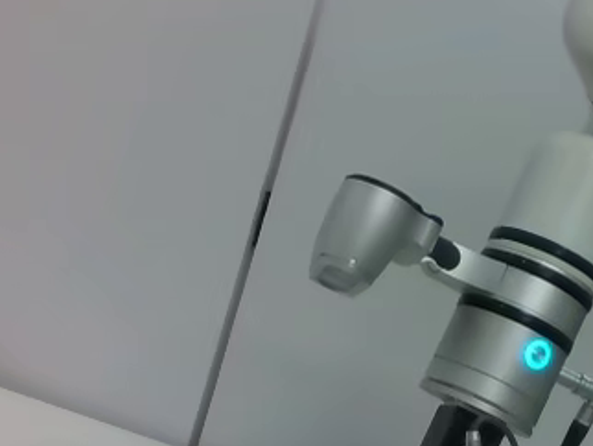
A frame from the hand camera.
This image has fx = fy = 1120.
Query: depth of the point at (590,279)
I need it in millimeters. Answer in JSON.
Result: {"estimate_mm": 492}
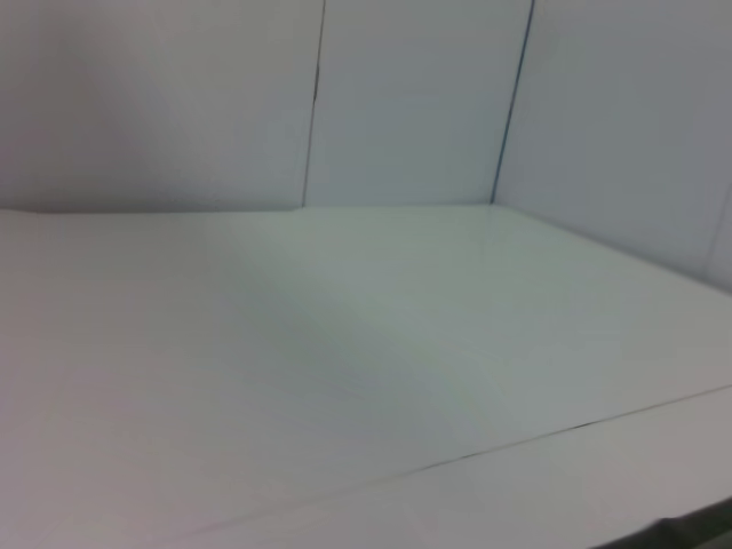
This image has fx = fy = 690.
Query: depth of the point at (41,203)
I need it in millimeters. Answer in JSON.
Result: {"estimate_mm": 828}
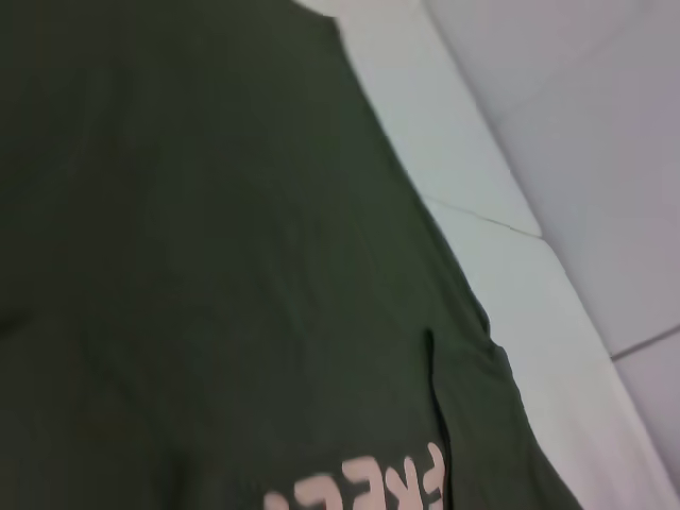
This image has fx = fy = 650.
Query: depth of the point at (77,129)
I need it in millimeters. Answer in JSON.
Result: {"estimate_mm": 353}
